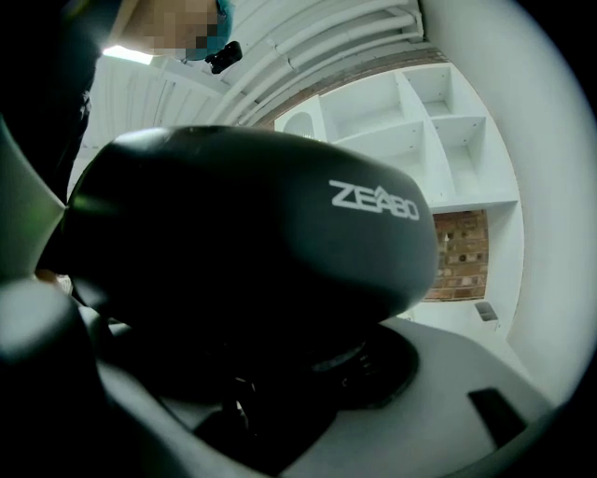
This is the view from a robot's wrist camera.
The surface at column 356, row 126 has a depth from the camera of 67.0 centimetres.
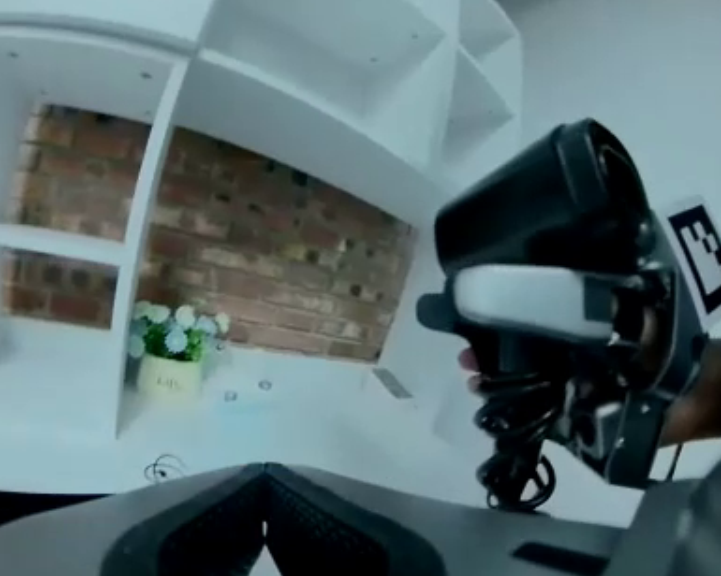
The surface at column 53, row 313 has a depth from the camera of 35.5 centimetres.
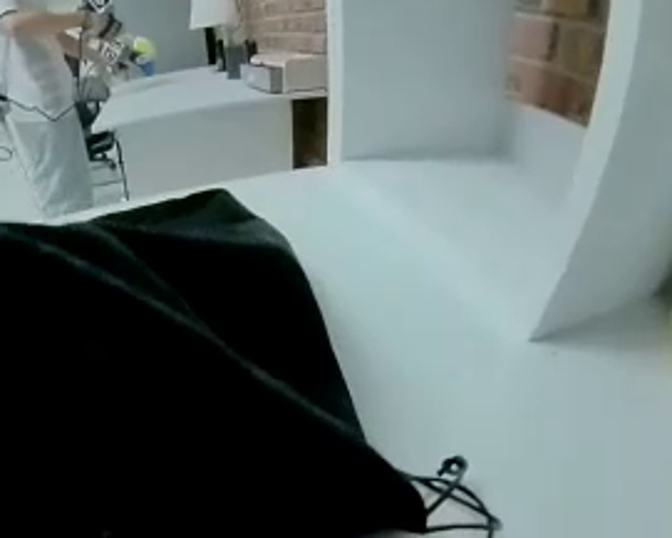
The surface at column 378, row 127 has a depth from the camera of 42.3 centimetres.
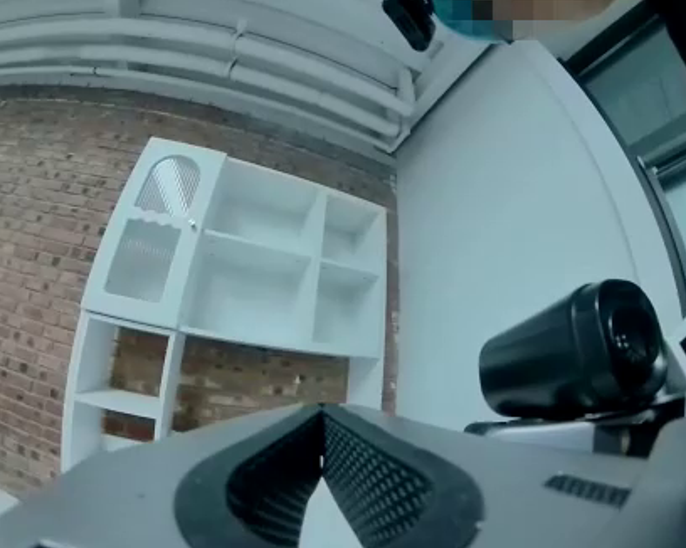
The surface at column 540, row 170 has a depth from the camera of 80.7 centimetres.
